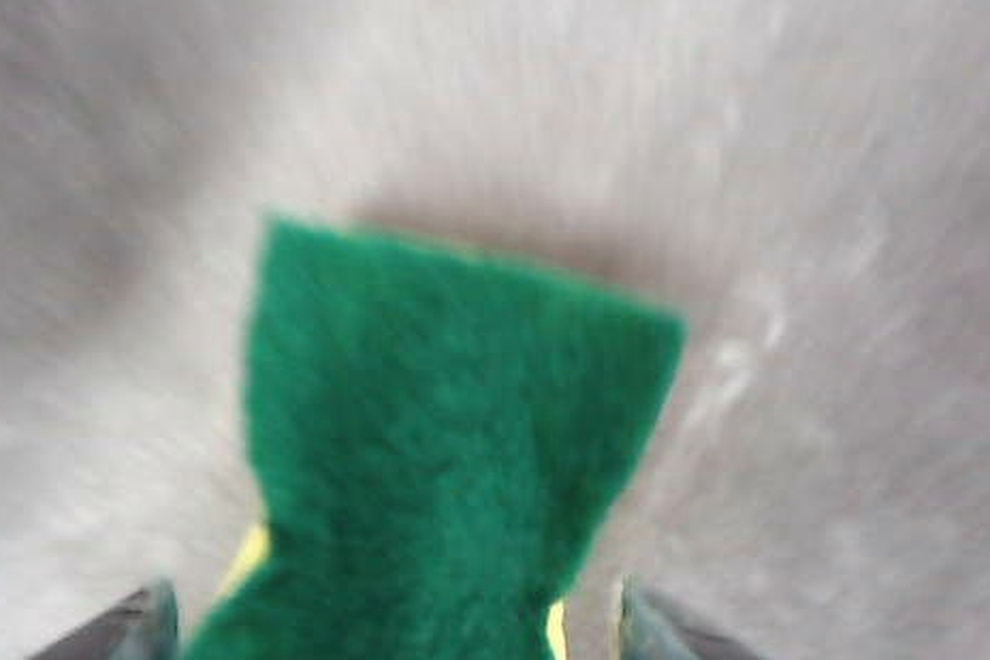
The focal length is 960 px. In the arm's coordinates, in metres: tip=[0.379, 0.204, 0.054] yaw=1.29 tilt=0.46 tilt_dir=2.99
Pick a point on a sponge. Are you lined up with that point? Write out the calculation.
Sponge: at (455, 404)
Spot straight below the gripper: (402, 597)
Error right in the picture ≈ 0.007 m
Error up in the picture ≈ 0.029 m
Picture right, in the arm's axes = (cos(yaw), sin(yaw)) = (cos(1.29), sin(1.29)) = (0.277, 0.961)
Picture up, in the arm's axes = (-sin(yaw), cos(yaw)) = (-0.961, 0.277)
Move = error right · picture right + error up · picture up = 0.007 · (0.277, 0.961) + 0.029 · (-0.961, 0.277) = (-0.026, 0.015) m
Goal = tip + move = (0.379, 0.204) + (-0.026, 0.015) = (0.353, 0.219) m
Length of the move = √((-0.026)² + 0.015²) = 0.030 m
Lined up (within 0.02 m)? 0.030 ≥ 0.02, so no
